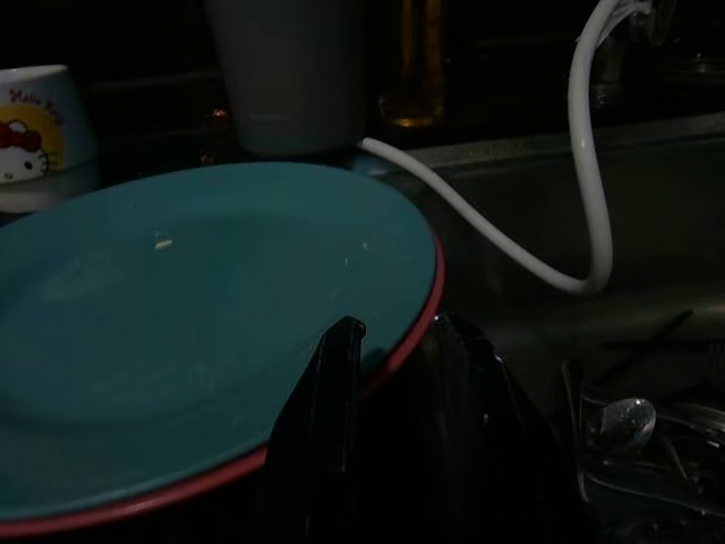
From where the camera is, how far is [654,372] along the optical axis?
0.45 meters

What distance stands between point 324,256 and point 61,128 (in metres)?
0.22

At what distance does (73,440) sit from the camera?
0.13 metres

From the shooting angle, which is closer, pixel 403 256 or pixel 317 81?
pixel 403 256

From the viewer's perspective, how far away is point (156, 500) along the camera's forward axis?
9.9 centimetres

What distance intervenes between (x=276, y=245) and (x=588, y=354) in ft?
1.24

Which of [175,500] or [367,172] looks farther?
[367,172]

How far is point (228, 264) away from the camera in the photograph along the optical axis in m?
0.22

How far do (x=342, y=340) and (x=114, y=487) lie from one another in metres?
0.06

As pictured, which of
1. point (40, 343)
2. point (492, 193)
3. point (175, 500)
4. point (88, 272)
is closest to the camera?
point (175, 500)

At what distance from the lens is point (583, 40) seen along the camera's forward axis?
0.896ft

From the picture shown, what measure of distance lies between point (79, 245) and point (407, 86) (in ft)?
0.95

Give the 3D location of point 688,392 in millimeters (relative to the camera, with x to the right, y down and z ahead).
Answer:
(295, 113, 422)

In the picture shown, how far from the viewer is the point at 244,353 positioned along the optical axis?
0.17m

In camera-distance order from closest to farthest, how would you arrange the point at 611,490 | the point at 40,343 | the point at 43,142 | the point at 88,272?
the point at 40,343 → the point at 88,272 → the point at 43,142 → the point at 611,490

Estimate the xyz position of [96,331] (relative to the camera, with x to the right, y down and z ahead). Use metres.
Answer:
(-0.109, 0.025, 0.185)

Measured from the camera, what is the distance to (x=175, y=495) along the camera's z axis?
99 millimetres

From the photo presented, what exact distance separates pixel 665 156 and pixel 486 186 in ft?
0.57

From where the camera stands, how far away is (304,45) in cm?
32.7

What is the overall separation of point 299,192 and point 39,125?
0.18 metres

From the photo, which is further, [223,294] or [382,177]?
[382,177]

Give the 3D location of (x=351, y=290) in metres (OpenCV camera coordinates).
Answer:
(-0.006, 0.008, 0.182)

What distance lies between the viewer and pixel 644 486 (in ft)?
1.16
